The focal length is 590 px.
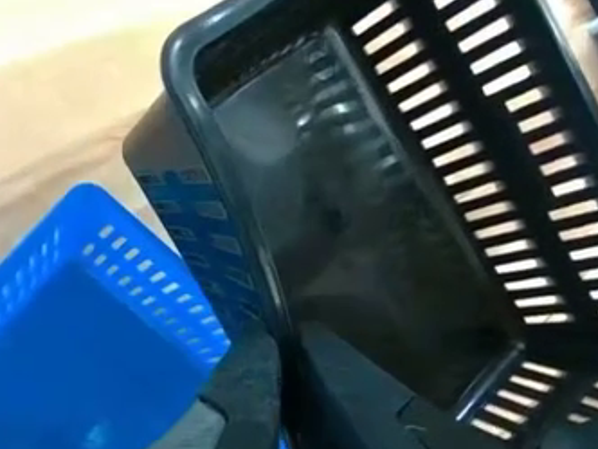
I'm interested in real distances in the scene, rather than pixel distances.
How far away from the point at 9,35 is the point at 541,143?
0.24 meters

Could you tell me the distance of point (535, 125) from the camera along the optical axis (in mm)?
190

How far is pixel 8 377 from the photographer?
240 millimetres

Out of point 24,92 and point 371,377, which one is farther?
point 24,92

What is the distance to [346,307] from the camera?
190 millimetres

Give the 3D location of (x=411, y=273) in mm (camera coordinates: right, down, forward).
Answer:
(38, 17, 203)

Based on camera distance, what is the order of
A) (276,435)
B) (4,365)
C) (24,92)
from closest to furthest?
(276,435)
(4,365)
(24,92)

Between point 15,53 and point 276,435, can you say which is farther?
point 15,53

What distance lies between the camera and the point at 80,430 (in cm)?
25.1

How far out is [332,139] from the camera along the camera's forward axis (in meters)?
0.19

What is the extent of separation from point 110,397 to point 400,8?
7.97 inches

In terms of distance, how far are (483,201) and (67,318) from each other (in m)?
0.18

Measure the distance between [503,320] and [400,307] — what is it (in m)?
0.04

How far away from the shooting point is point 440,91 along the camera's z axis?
0.655ft

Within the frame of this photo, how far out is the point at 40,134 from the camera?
0.880 feet

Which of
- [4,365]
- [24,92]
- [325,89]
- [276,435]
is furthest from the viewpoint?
[24,92]

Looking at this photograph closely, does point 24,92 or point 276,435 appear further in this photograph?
point 24,92

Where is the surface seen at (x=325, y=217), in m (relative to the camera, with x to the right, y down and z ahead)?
(0.008, -0.002, 0.190)

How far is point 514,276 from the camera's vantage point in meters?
0.21

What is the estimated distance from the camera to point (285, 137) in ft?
0.61

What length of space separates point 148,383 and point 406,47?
0.19m

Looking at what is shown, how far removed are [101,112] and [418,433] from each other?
0.26 metres

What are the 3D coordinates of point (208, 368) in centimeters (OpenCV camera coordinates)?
(-4.5, 7.1, 28.2)
